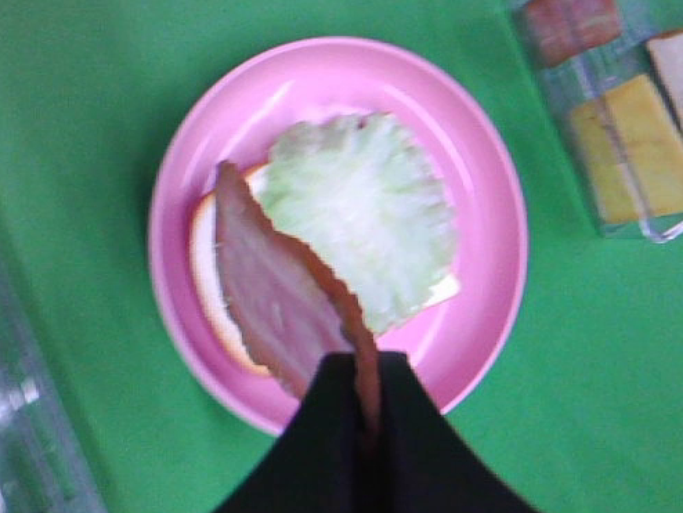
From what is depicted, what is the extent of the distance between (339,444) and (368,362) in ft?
0.08

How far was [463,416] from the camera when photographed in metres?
0.40

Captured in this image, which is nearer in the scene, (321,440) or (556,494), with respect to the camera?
(321,440)

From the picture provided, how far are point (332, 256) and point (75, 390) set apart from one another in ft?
0.45

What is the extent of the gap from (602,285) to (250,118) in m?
0.26

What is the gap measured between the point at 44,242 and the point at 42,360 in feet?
0.18

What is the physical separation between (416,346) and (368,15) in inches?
7.69

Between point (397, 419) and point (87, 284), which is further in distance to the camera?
point (87, 284)

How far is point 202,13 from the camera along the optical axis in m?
0.36

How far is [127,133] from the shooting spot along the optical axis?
34.5 centimetres

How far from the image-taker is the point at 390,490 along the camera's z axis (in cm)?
8.2

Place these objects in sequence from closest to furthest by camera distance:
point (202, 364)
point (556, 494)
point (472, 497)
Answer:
1. point (472, 497)
2. point (202, 364)
3. point (556, 494)

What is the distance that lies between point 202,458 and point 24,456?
0.261 ft

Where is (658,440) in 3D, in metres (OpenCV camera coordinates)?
(0.210, 0.121, 0.457)

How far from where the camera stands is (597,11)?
1.209 feet

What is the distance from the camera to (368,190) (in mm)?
359

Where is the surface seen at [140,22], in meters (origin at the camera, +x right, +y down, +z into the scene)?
(-0.103, -0.120, 0.350)

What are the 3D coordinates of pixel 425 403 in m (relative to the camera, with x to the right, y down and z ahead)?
(0.012, 0.021, 0.098)

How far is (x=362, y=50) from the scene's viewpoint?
1.188 feet

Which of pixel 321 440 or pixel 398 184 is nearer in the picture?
pixel 321 440

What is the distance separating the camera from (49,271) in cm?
32.6

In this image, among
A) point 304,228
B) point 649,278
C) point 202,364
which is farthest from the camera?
point 649,278

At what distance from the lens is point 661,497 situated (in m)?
0.46
